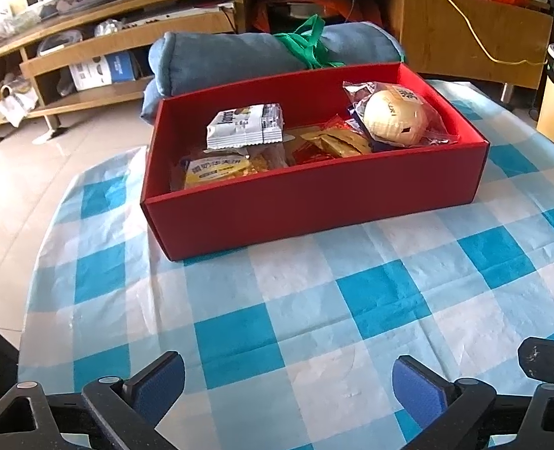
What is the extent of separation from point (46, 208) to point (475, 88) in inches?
38.27

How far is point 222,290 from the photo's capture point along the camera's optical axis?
0.953ft

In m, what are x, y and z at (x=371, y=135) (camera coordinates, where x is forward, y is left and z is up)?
(0.341, -0.087, 0.085)

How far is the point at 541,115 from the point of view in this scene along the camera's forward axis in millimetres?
874

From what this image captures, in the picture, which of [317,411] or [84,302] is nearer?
[317,411]

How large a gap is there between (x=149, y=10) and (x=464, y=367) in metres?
1.07

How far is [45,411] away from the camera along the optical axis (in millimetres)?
69

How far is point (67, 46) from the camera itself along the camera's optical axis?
2.927ft

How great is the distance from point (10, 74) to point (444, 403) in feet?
5.37

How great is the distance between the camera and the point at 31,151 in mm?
1103

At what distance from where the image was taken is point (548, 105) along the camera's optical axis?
82.5 cm

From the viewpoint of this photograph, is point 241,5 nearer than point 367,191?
No

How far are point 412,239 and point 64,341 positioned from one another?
308mm

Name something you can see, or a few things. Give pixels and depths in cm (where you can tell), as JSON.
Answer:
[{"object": "blue-checked tablecloth", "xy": [342, 316], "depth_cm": 26.2}, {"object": "grey-white packet", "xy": [243, 126], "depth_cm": 28.6}, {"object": "rolled blue cushion", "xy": [241, 58], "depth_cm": 44.6}, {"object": "red cardboard box", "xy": [316, 195], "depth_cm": 29.1}, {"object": "yellow packet", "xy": [215, 169], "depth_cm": 31.5}, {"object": "clear bag", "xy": [392, 118]}]

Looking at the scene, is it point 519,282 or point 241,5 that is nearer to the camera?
point 519,282

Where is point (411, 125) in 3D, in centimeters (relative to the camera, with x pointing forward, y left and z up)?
(31.4, -11.7, 9.1)

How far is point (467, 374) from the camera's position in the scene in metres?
0.22

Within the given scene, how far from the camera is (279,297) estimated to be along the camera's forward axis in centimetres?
28.0
